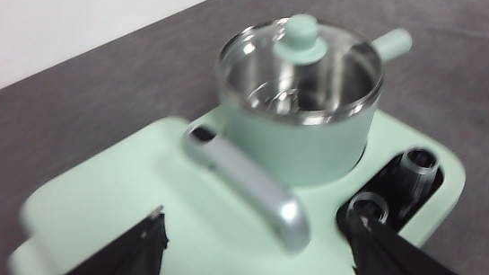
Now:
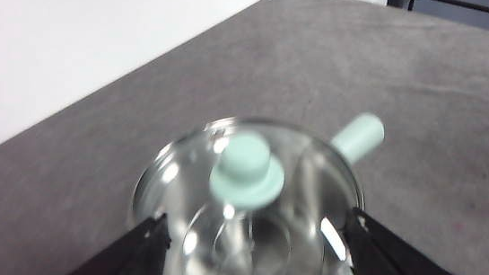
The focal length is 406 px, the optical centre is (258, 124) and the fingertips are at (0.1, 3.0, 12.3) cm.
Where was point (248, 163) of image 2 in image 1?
[302, 31]
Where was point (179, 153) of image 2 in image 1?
[254, 36]
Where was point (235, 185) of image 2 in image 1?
[290, 49]
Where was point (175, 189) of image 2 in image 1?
[249, 62]
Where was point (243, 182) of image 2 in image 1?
[297, 47]
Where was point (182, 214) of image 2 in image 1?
[251, 78]
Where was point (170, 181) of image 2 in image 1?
[247, 54]
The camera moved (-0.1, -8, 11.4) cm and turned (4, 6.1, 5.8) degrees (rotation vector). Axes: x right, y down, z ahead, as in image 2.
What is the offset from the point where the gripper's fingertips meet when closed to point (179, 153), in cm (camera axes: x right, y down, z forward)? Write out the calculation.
In image 1: (254, 36)
Lens distortion: small
With the camera's turn undone = (254, 36) rotated by (-4, -6.1, -5.8) degrees = (204, 68)
Parallax in y = 68 - 153 = -85 px
Pixels from centre = 68 - 124 = -56 px
Depth = (focal length * move down - pixels from centre * move ahead) / parallax = (406 * (-8) - (-56) * 11.4) / (-85) = (-3248 - (-638.4)) / (-85) = -2609.6 / (-85) = 30.7 cm
Right of the camera = (x - centre x) * depth / focal length = (179 - 258) * 30.7 / 406 = -6.0 cm
Down from the camera = (y - centre y) * depth / focal length = (153 - 124) * 30.7 / 406 = 2.2 cm
Offset = (right, down, depth) - fingertips = (-6.0, 2.2, 30.7) - (0.1, 3.0, 12.3) = (-6.1, -0.8, 18.4) cm
Would the fingertips close on that exact spot? no
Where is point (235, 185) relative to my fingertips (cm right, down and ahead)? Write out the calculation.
In image 1: (290, 49)
Lens distortion: small
With the camera's turn undone = (290, 49) rotated by (-4, -6.1, -5.8) degrees = (240, 77)
Parallax in y = 77 - 185 = -108 px
Pixels from centre = 77 - 124 = -47 px
Depth = (focal length * move down - pixels from centre * move ahead) / parallax = (406 * (-8) - (-47) * 11.4) / (-108) = (-3248 - (-535.8)) / (-108) = -2712.2 / (-108) = 25.1 cm
Right of the camera = (x - centre x) * depth / focal length = (235 - 258) * 25.1 / 406 = -1.4 cm
Down from the camera = (y - centre y) * depth / focal length = (185 - 124) * 25.1 / 406 = 3.8 cm
Offset = (right, down, depth) - fingertips = (-1.4, 3.8, 25.1) - (0.1, 3.0, 12.3) = (-1.5, 0.8, 12.8) cm
Would the fingertips close on that exact spot? no
